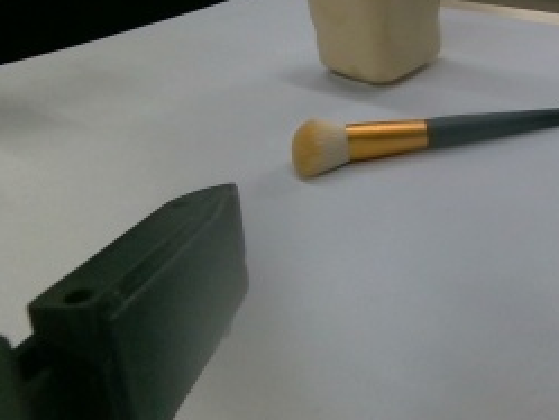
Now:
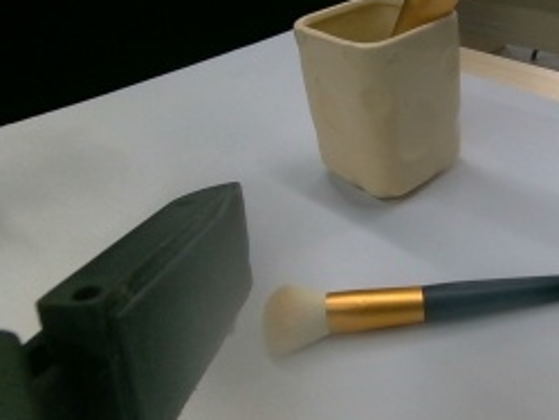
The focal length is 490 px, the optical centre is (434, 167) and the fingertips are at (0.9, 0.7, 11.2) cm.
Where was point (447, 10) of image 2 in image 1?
out of view
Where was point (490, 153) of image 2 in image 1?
[468, 53]
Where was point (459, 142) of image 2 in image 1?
[440, 43]
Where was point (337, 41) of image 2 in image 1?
out of view
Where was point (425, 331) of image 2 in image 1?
[428, 156]
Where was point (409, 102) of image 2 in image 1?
out of view
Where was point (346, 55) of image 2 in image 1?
out of view
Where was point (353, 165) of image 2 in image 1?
[351, 52]
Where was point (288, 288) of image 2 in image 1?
[313, 121]
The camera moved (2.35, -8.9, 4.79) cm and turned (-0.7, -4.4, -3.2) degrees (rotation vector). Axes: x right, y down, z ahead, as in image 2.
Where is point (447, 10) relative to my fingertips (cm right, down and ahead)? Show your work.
Match in image 1: out of view, so can't triangulate
Depth by eye ≈ 28.6 cm
Right of the camera = (x - centre x) * depth / focal length = (447 - 434) * 28.6 / 490 = 0.8 cm
Down from the camera = (y - centre y) * depth / focal length = (10 - 167) * 28.6 / 490 = -9.2 cm
From the fingertips = (right, down, depth) - fingertips = (0.8, -9.2, 28.6) - (0.9, 0.7, 11.2) = (-0.1, -9.9, 17.4) cm
Between the fingers? no
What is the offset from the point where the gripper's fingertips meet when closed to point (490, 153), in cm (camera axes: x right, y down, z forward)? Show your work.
Match in image 1: (468, 53)
Lens distortion: small
Corrected for the turn = (468, 53) rotated by (0.7, 4.4, 3.2) degrees = (513, 49)
Disparity in y = 49 - 153 = -104 px
Pixels from centre = 49 - 167 = -118 px
Depth = (focal length * move down - pixels from centre * move ahead) / disparity = (490 * (-8.9) - (-118) * 4.79) / (-104) = (-4361 - (-565.22)) / (-104) = -3795.78 / (-104) = 36.5 cm
Right of the camera = (x - centre x) * depth / focal length = (490 - 434) * 36.5 / 490 = 4.2 cm
Down from the camera = (y - centre y) * depth / focal length = (153 - 167) * 36.5 / 490 = -1.0 cm
From the fingertips = (right, down, depth) - fingertips = (4.2, -1.0, 36.5) - (0.9, 0.7, 11.2) = (3.3, -1.7, 25.3) cm
Between the fingers? no
